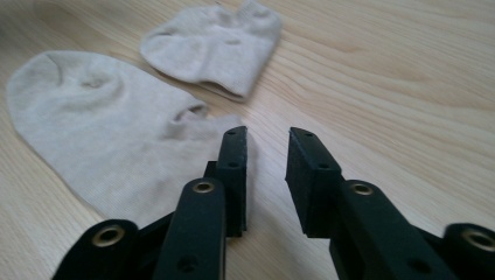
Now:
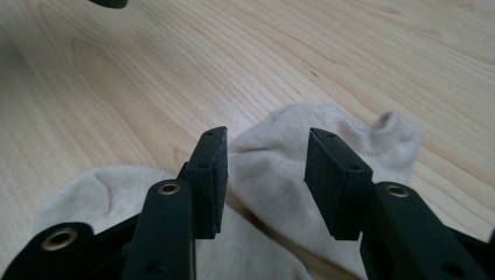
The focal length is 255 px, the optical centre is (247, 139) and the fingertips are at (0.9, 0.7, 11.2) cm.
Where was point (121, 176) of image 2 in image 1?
[66, 58]
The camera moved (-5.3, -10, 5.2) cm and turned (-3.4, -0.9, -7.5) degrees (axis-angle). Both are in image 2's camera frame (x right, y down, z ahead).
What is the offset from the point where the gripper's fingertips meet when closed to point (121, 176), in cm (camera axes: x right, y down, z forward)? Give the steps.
In image 1: (66, 58)
Lens distortion: small
Corrected for the turn = (66, 58) rotated by (3.4, 0.9, 7.5) degrees = (81, 19)
Disparity in y = 19 - 176 = -157 px
Pixels from centre = 19 - 139 = -120 px
Depth = (focal length * move down - pixels from centre * move ahead) / disparity = (255 * (-10) - (-120) * 5.2) / (-157) = (-2550 - (-624)) / (-157) = -1926 / (-157) = 12.3 cm
Right of the camera = (x - centre x) * depth / focal length = (121 - 247) * 12.3 / 255 = -6.1 cm
Down from the camera = (y - centre y) * depth / focal length = (176 - 139) * 12.3 / 255 = 1.8 cm
From the fingertips = (right, down, depth) - fingertips = (-6.1, 1.8, 12.3) - (0.9, 0.7, 11.2) = (-7.0, 1.1, 1.1) cm
Between the fingers? no
